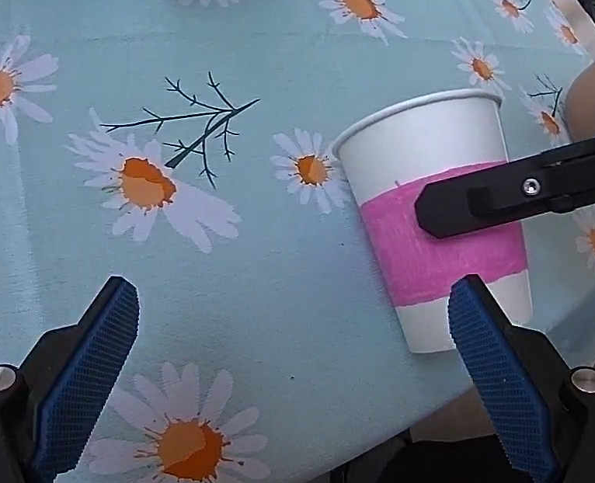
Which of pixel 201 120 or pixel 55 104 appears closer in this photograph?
pixel 55 104

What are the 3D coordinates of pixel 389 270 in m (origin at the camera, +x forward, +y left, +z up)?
(0.183, -0.035, -0.012)

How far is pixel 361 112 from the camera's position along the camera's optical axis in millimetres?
237

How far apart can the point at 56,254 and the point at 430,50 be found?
0.829ft

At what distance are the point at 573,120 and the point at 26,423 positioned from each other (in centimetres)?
38.1

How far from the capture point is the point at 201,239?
0.177 meters

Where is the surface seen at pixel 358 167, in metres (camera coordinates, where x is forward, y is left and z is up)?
(0.185, -0.024, 0.029)

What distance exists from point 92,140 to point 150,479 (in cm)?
12.4

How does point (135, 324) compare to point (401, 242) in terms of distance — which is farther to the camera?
point (401, 242)

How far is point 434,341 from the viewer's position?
18.0 centimetres

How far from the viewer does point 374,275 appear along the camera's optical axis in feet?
0.678

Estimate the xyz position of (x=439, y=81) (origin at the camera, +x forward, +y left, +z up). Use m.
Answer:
(0.277, -0.089, 0.097)

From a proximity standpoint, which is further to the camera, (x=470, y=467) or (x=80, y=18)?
(x=470, y=467)

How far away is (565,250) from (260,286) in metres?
0.212

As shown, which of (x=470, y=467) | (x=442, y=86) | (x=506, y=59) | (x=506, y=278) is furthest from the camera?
(x=470, y=467)

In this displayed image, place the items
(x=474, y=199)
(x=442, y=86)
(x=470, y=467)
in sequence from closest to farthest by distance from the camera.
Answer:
(x=474, y=199) → (x=442, y=86) → (x=470, y=467)

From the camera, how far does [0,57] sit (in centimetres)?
15.9

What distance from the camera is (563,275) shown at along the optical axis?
0.885 feet

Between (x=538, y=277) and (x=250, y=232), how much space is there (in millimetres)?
176

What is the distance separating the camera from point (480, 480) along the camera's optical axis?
1.265ft

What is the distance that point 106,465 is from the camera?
136 millimetres

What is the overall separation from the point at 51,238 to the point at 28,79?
68mm

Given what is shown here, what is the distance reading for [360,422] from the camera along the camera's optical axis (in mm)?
181
